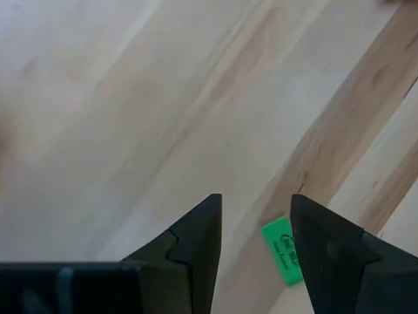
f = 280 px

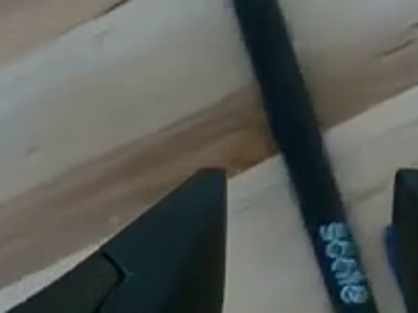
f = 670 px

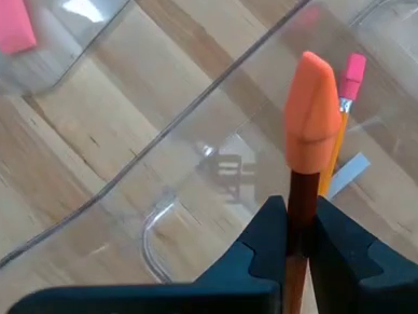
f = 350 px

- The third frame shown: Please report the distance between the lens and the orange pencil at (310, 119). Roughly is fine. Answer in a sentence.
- The orange pencil at (310, 119) sits about 8 centimeters away.
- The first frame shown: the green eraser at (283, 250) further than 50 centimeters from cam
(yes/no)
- no
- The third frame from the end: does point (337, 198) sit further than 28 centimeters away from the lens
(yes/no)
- no
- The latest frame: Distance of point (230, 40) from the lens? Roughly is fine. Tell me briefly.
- Roughly 21 centimeters.
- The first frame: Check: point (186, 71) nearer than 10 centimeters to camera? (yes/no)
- no
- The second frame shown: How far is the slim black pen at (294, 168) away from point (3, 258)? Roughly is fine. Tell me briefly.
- About 7 centimeters, straight-line.
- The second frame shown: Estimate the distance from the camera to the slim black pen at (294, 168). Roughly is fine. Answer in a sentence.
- I'd say 14 centimeters.
